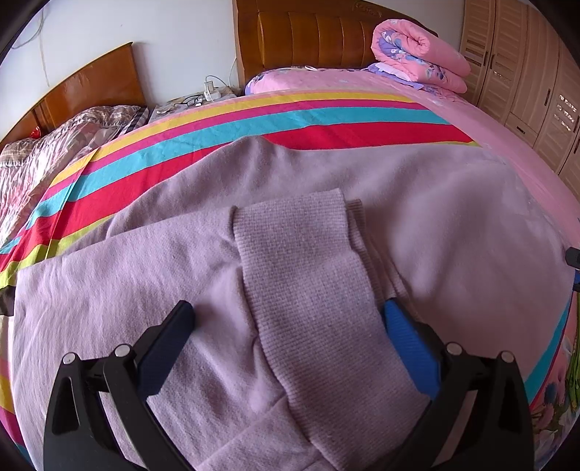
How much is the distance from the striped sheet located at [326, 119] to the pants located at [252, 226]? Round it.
22 centimetres

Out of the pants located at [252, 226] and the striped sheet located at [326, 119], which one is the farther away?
The striped sheet

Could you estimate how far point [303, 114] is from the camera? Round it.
27 centimetres

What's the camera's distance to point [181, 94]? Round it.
112 centimetres

